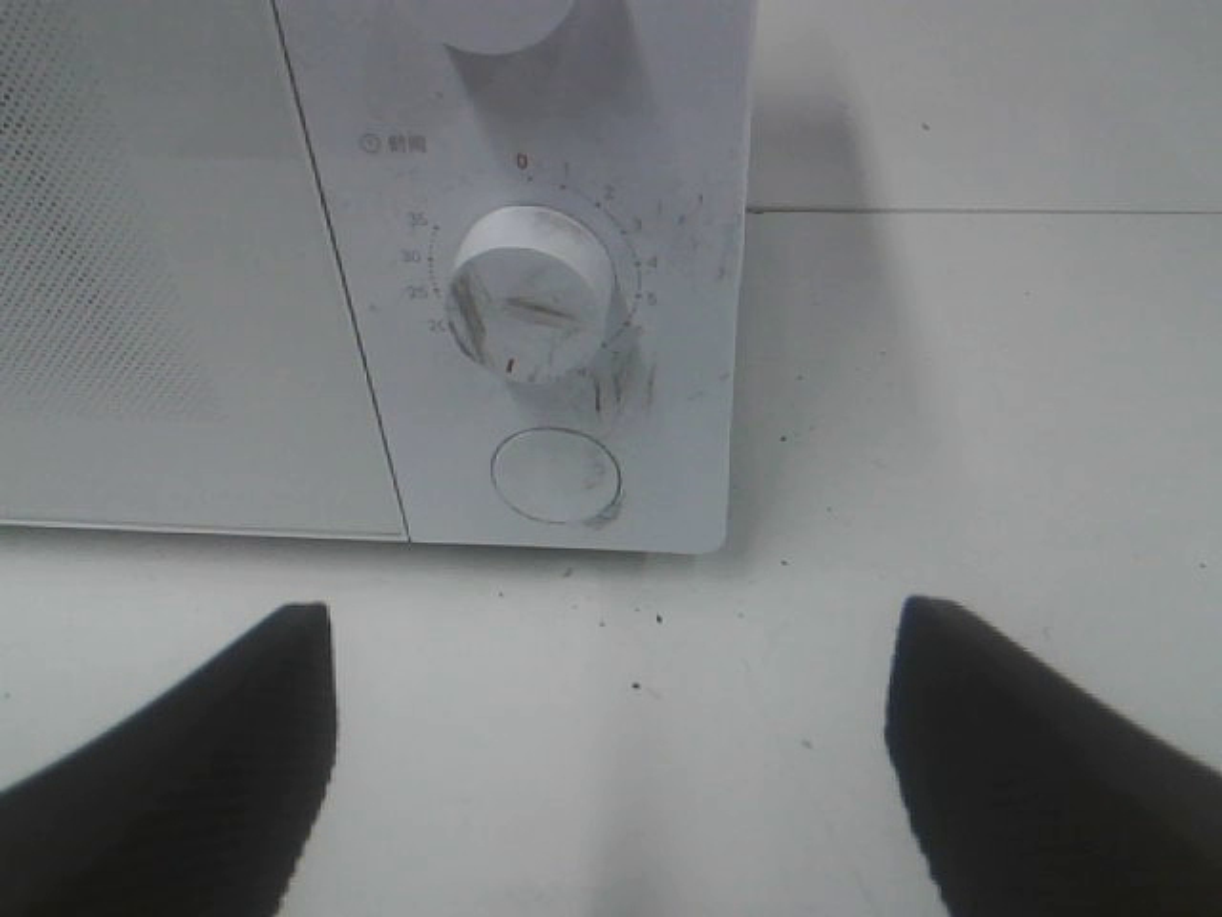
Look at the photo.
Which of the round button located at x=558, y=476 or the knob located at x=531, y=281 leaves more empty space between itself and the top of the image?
the round button

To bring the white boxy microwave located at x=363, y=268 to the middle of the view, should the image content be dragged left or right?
right

